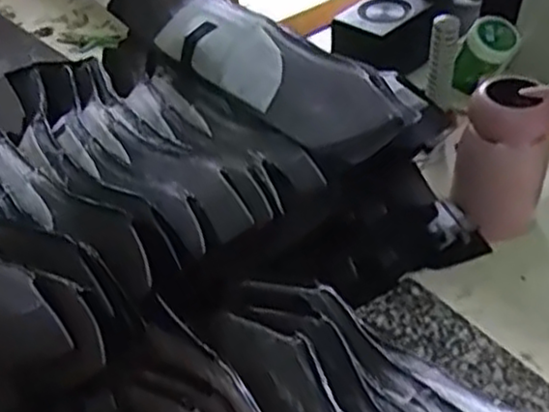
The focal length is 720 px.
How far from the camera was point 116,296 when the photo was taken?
460mm

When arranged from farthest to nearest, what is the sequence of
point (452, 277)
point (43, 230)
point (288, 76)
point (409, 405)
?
point (452, 277) > point (288, 76) > point (43, 230) > point (409, 405)

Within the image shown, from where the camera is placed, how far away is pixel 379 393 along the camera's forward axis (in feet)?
1.354

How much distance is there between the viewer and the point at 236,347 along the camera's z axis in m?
0.425

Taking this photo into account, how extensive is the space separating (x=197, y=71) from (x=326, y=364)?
26.7 cm

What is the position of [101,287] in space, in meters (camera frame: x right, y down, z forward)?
(-0.114, 0.054, 0.464)

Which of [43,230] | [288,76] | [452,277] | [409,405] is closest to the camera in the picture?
[409,405]

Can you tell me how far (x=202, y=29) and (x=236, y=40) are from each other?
1.20 inches

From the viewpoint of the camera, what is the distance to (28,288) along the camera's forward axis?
0.461 metres

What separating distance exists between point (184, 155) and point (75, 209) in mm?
89

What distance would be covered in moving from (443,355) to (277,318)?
0.548ft

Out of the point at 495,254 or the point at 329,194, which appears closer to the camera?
the point at 329,194

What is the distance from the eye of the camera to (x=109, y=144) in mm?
543

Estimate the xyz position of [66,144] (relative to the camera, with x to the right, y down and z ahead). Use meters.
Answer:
(-0.160, -0.047, 0.539)

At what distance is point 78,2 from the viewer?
3.850 ft

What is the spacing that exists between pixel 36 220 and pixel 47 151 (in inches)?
2.68

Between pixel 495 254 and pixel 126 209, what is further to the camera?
pixel 495 254

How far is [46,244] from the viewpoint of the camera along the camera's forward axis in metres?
0.473

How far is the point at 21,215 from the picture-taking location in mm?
492

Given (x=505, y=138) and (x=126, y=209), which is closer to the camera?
(x=126, y=209)

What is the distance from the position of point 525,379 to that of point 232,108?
295 millimetres

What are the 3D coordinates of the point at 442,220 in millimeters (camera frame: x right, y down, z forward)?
(142, 13, 639)

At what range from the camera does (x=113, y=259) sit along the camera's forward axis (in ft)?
1.548
